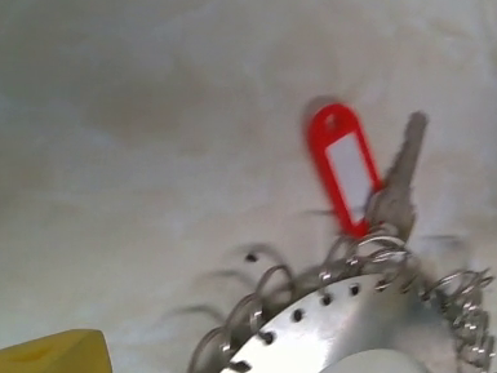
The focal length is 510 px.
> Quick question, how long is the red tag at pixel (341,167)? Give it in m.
roughly 0.041 meters
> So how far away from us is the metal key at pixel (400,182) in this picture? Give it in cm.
roughly 19.0 centimeters
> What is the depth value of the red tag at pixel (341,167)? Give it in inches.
roughly 6.9 inches
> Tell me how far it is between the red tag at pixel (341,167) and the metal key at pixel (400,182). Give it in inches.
roughly 1.1 inches
